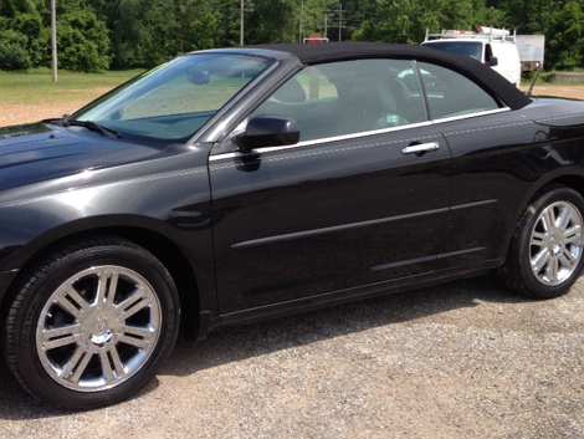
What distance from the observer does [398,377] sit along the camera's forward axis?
3733mm

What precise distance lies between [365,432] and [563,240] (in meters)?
2.33

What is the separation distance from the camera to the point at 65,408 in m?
3.28

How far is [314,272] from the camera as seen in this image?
3.85 meters

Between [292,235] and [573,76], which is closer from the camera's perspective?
[292,235]

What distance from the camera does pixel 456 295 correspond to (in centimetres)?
497

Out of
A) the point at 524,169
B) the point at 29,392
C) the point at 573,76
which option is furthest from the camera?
the point at 573,76

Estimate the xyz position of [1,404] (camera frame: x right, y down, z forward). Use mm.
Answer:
(-1309, 836, 3360)

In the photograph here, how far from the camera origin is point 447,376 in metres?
3.76

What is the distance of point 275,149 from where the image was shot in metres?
3.69

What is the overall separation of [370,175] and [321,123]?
38cm

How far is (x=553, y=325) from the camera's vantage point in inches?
176

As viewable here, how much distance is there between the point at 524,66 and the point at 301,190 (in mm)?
37466

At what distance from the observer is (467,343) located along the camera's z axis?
4.16 m

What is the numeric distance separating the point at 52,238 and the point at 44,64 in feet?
245

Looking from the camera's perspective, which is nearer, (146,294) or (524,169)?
(146,294)

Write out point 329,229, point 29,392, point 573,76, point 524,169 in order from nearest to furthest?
point 29,392 → point 329,229 → point 524,169 → point 573,76

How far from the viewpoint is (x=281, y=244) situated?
12.1ft

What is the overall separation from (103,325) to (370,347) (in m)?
1.49

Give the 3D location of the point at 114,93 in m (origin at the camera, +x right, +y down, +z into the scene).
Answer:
(-1.13, -0.80, 4.73)

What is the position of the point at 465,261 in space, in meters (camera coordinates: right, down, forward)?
(1.01, 0.24, 4.43)

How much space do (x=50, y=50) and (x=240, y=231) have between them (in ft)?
245
